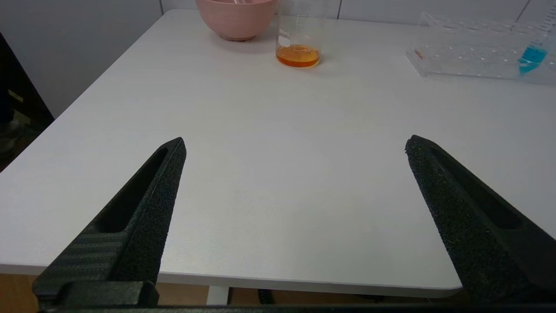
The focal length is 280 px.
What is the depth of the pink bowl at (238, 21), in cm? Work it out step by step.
Physical size ≈ 11.7 cm
Edge pixels: (203, 20), (271, 20)
Size in pixels = 271 − 203 = 68 px
Distance from the camera = focal length × physical size / size in pixels = 280 × 11.7 / 68 = 48.2 cm
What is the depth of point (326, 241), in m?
0.234
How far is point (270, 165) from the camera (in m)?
0.294
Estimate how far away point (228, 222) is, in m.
0.243
